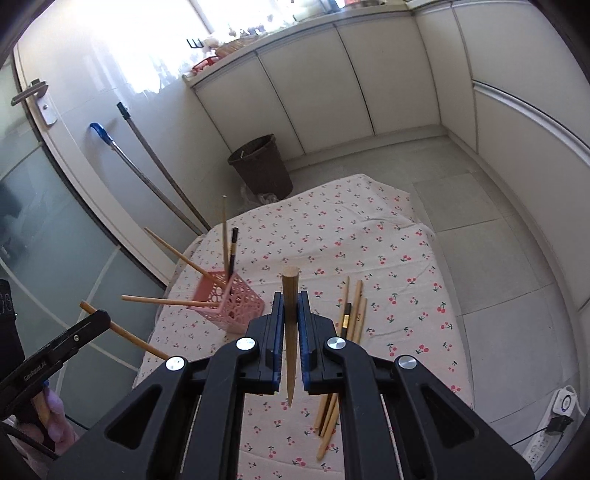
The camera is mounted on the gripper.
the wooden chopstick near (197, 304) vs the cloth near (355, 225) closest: wooden chopstick
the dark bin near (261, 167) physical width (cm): 22
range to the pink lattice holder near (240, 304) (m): 0.34
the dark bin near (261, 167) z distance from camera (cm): 101
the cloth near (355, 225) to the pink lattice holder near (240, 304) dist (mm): 256
